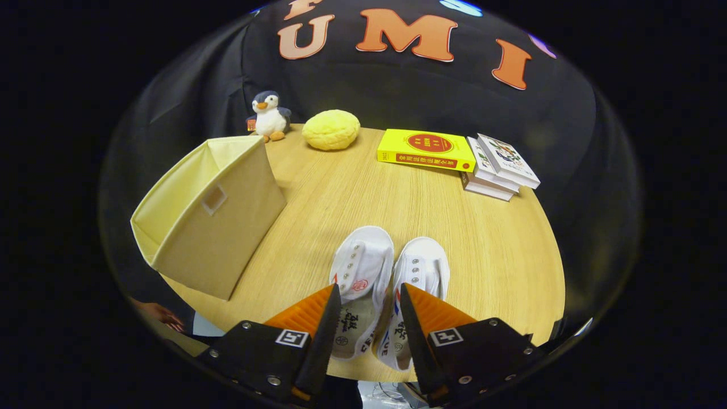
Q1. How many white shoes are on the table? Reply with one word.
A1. Two

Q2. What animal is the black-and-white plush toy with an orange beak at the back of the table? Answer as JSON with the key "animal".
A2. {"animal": "penguin"}

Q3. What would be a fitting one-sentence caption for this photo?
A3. A gripper reaches toward white shoes on a wooden table with a fabric box, books and soft toys.

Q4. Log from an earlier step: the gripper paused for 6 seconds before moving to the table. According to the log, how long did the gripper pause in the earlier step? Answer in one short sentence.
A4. The gripper paused for 6 seconds.

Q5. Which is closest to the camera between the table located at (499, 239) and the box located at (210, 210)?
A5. The box is closer to the camera.

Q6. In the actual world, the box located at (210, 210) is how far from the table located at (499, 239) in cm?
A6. They're about 48.4 centimetres apart.

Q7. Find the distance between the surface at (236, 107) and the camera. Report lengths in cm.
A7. Looks like 65.6 centimetres.

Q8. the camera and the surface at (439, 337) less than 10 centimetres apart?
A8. yes

